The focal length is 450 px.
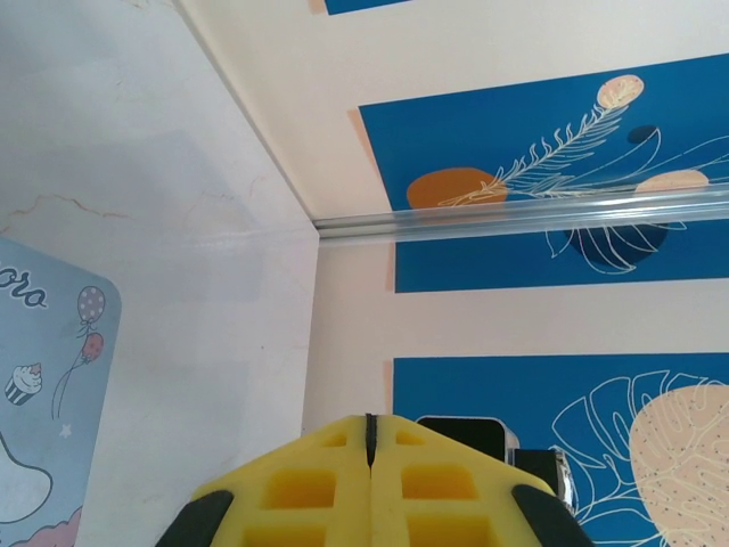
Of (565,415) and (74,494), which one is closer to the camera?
(74,494)

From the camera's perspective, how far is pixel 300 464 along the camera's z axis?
7.2 cm

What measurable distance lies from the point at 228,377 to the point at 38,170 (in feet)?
0.87

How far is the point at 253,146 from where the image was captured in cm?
55.1

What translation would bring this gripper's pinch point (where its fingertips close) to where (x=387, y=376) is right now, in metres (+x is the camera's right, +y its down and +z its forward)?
(0.033, 0.129, 0.604)

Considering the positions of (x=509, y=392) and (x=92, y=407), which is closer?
(x=92, y=407)

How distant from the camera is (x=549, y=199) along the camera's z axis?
2.397 feet

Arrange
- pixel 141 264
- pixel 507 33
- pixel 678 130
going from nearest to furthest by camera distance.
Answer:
pixel 141 264
pixel 507 33
pixel 678 130

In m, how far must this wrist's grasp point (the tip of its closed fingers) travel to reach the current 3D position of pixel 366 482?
0.03

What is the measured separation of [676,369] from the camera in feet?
2.02

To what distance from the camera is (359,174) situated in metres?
0.70

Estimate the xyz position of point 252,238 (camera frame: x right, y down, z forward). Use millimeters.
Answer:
(-135, -38, 532)

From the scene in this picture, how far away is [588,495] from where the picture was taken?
1.886 feet

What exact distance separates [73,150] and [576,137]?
57.5 centimetres

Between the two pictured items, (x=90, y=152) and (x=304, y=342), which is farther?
(x=304, y=342)

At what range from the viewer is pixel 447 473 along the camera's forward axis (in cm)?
7.1

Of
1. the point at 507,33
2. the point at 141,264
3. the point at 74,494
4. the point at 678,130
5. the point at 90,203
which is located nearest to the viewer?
the point at 74,494

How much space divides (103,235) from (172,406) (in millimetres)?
152

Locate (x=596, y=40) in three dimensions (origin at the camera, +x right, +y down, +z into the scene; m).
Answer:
(0.242, -0.242, 0.465)

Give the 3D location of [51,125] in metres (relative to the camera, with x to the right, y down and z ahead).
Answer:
(-0.196, -0.091, 0.277)

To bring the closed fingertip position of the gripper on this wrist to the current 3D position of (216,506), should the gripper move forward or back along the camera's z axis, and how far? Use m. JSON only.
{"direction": "back", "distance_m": 0.034}

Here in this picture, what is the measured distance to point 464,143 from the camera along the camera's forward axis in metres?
0.62

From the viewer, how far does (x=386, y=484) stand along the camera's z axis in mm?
64

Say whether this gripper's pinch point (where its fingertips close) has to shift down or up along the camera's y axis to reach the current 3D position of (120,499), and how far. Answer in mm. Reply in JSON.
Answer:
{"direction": "down", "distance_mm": 125}

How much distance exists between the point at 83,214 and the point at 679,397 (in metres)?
0.72

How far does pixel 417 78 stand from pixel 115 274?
1.271 feet

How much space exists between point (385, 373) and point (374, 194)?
0.951 feet
